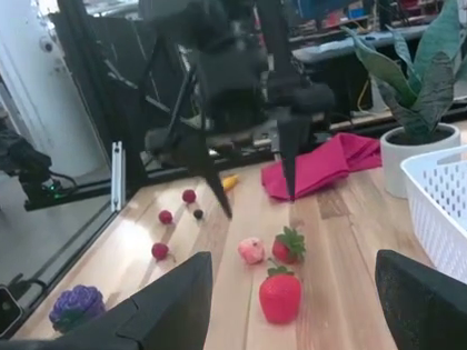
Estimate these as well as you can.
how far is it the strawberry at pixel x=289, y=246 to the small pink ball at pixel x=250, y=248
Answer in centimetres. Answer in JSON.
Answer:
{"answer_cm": 4.7}
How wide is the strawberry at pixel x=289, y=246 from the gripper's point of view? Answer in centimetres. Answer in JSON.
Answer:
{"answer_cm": 3.5}
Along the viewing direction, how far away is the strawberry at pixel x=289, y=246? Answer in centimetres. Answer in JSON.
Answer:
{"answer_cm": 39.9}
